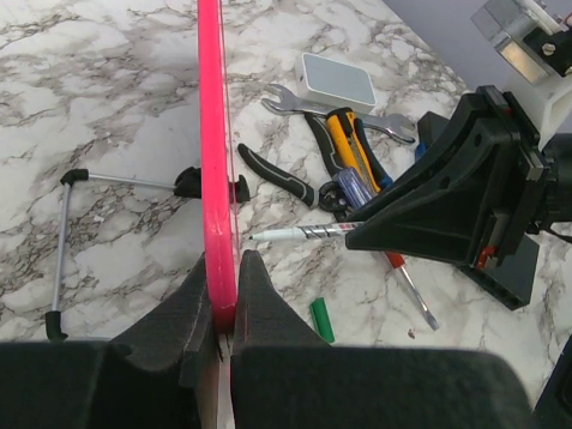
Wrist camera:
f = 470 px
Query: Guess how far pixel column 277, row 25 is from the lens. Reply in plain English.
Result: Measured from the camera, pixel column 277, row 25 is 0.651 m away.
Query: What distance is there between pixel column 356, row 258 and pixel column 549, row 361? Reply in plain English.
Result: As the crow flies, pixel column 356, row 258 to pixel column 549, row 361 is 0.255 m.
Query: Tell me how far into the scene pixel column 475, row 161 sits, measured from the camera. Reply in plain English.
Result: Pixel column 475, row 161 has a depth from the camera of 0.269 m.
